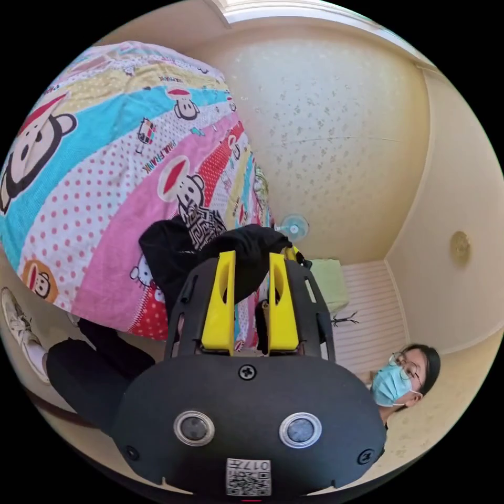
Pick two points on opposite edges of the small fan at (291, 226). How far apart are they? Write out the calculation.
Physical size ≈ 34.4 cm
Opposite edges: (284, 218), (303, 238)
Size in the image = √((303 − 284)² + (238 − 218)²) = 28 px
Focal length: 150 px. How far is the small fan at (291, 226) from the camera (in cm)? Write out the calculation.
Distance = focal length × physical size ÷ size in the image = 150 × 34.4 ÷ 28 = 184.3 cm
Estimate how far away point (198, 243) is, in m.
0.390
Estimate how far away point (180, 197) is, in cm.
35.1
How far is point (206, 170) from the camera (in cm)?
47.9
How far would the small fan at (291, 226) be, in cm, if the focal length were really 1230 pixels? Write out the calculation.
Distance = focal length × physical size ÷ size in the image = 1230 × 34.4 ÷ 28 = 1511.1 cm
